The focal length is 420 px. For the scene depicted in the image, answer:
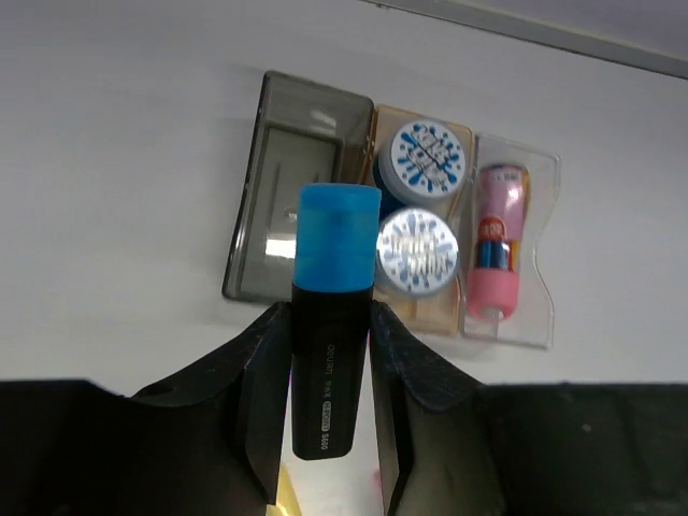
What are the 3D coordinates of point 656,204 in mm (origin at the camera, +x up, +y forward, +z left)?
(65, 458, -341)

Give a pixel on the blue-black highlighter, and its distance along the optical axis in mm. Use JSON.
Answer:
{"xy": [334, 282], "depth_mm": 128}

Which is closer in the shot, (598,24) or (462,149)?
(462,149)

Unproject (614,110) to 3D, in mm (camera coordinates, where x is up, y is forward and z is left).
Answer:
(171, 461, -297)

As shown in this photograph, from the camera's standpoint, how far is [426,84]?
0.399m

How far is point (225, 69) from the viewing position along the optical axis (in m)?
0.347

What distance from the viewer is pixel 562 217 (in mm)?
420

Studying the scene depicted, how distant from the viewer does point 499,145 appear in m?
0.353

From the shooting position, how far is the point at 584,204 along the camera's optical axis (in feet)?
1.411

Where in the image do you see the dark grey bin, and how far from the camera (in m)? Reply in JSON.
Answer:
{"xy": [269, 204], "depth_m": 0.341}

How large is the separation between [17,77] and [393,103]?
0.968 ft

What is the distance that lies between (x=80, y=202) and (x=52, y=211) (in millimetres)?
19

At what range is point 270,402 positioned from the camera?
0.302 ft

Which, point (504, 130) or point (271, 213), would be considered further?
point (504, 130)

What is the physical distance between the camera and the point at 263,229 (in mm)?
337

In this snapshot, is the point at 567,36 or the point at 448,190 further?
the point at 567,36

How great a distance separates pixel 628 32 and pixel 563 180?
8.09 inches

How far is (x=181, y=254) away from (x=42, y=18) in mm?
205

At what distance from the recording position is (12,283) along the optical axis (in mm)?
284
